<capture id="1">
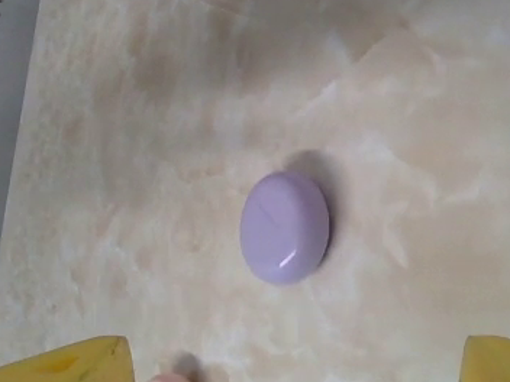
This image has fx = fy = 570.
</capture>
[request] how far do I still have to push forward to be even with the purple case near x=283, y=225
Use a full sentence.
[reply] The approach depth from the fingertips to the purple case near x=283, y=225 is about 131 millimeters.
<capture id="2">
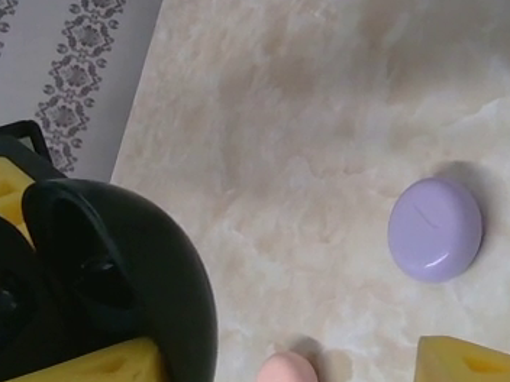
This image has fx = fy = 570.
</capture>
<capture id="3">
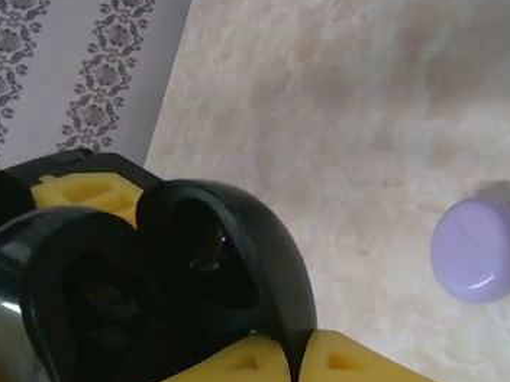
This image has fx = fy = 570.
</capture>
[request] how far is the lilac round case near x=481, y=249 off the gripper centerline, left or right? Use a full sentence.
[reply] The lateral move that lines the hand up with the lilac round case near x=481, y=249 is 83 millimeters to the right.
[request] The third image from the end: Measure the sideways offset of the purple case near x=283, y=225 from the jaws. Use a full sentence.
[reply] The sideways correction needed to align the end effector with the purple case near x=283, y=225 is 5 millimeters to the left.
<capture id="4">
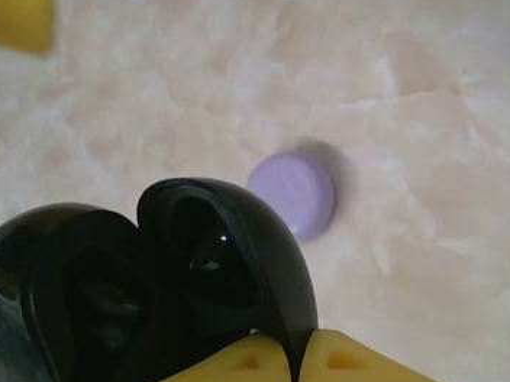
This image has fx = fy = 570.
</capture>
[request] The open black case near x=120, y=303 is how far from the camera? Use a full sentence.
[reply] Relative to the camera, the open black case near x=120, y=303 sits at a depth of 82 millimeters.
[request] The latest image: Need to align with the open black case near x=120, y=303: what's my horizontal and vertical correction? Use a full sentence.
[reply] The alignment correction needed for the open black case near x=120, y=303 in the tool frame is 26 millimeters to the left and 17 millimeters up.
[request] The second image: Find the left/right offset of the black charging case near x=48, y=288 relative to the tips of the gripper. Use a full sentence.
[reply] The side offset from the fingertips to the black charging case near x=48, y=288 works out to 39 millimeters to the left.
